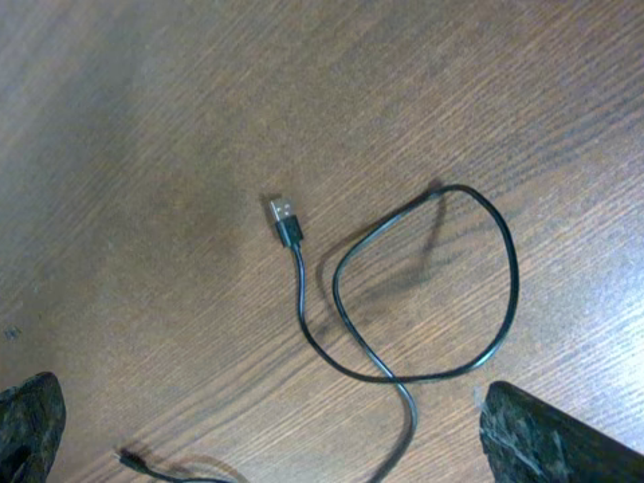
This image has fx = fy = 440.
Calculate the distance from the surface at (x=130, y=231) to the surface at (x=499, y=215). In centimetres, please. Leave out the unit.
23.8
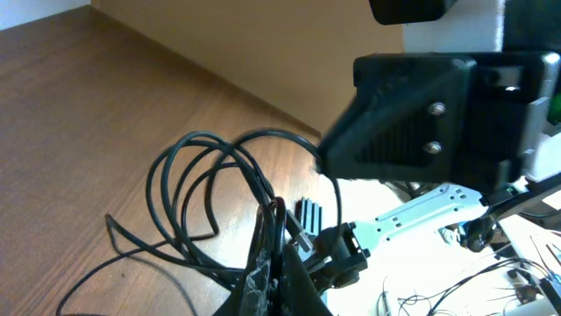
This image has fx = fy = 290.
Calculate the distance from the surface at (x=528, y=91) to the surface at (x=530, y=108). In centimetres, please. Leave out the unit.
0.8
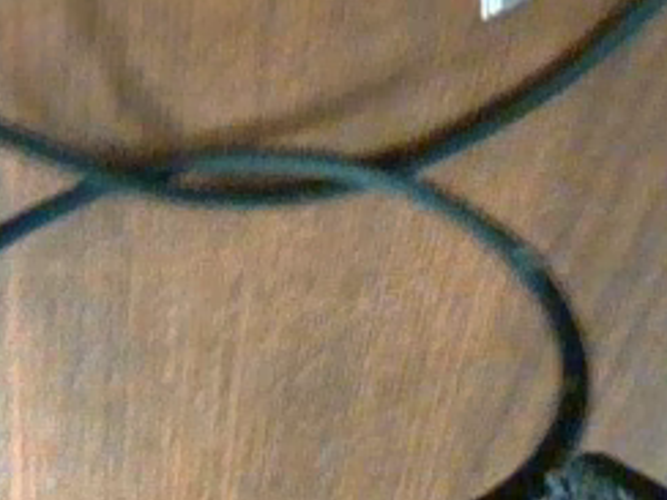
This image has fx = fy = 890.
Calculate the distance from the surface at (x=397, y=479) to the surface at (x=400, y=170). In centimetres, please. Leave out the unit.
8.1
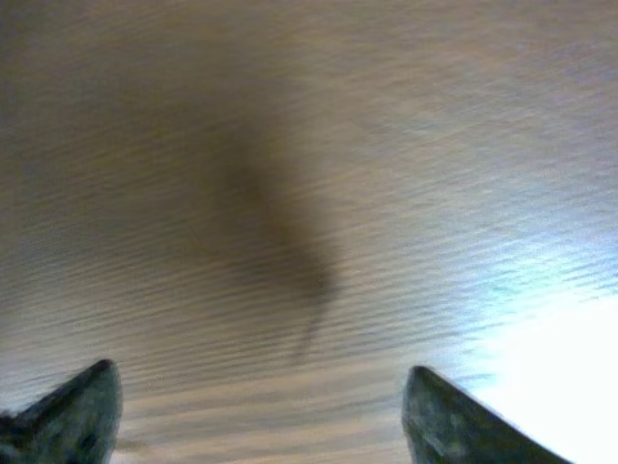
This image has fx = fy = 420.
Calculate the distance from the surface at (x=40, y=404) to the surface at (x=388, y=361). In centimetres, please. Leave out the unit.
9.3
